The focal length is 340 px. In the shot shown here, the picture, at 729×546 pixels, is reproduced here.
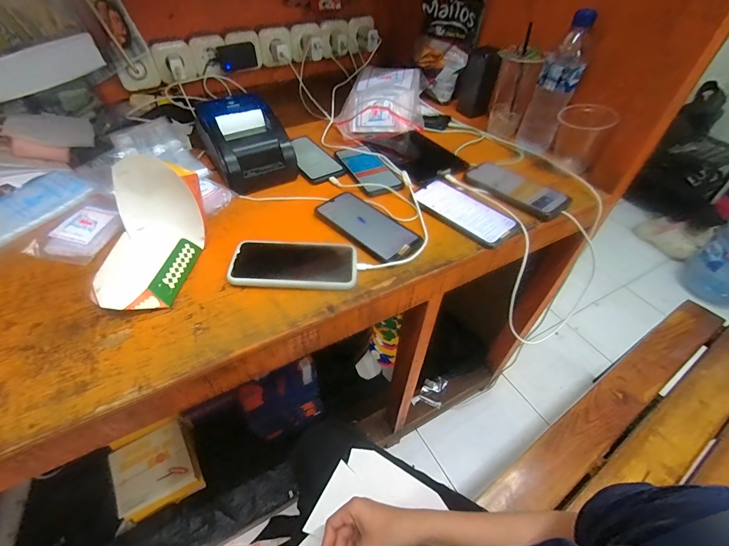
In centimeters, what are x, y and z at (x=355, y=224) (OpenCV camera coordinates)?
(-1.6, -7.5, 54.0)

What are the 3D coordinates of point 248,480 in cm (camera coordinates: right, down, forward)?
(-31.7, 56.5, 90.3)

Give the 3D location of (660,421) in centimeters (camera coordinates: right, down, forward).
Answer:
(61.7, 31.2, 73.9)

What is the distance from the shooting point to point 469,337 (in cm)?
115.0

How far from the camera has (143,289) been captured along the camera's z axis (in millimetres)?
412

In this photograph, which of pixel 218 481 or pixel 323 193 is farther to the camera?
pixel 218 481

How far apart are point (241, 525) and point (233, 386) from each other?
69.9 cm

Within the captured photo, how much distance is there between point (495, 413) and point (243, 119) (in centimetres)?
117.0

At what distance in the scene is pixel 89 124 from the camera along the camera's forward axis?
68.1 centimetres

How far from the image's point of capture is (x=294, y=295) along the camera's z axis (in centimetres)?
44.5

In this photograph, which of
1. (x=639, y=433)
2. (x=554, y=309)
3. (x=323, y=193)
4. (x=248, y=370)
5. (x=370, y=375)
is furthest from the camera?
(x=554, y=309)

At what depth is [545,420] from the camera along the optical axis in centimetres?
122.1

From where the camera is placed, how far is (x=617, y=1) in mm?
637

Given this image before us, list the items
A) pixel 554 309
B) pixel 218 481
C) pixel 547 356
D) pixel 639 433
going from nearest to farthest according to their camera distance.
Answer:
pixel 639 433 < pixel 218 481 < pixel 547 356 < pixel 554 309

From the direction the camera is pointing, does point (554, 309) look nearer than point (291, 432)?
No

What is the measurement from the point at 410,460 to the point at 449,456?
0.411 ft

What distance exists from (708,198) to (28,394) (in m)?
2.46

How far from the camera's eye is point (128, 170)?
0.48 m

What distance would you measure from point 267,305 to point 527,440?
110.6 centimetres

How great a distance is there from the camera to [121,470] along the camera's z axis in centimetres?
83.0

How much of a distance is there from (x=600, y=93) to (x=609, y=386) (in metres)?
0.63

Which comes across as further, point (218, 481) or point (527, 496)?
point (218, 481)

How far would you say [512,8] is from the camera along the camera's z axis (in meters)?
0.84
